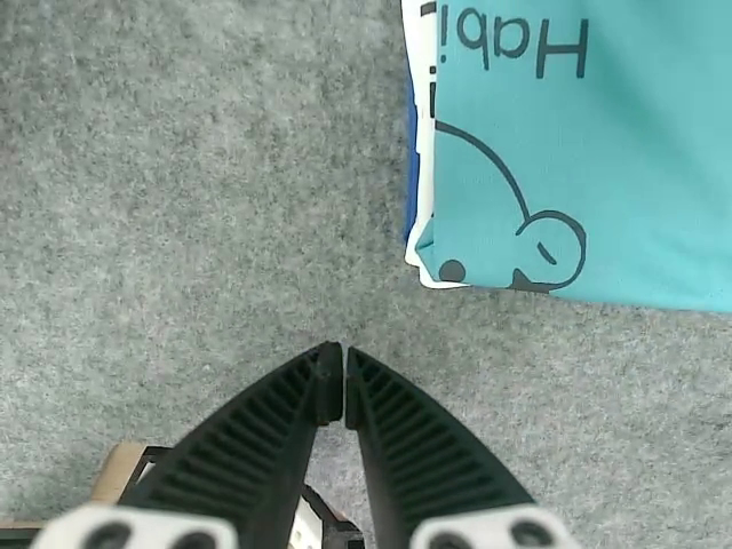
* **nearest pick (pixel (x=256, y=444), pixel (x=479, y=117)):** Pixel (x=256, y=444)
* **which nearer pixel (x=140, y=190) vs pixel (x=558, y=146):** Pixel (x=558, y=146)
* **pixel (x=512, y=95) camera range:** 17.5 centimetres
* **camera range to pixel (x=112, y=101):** 20.9 centimetres
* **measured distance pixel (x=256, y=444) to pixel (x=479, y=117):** 13.1 centimetres
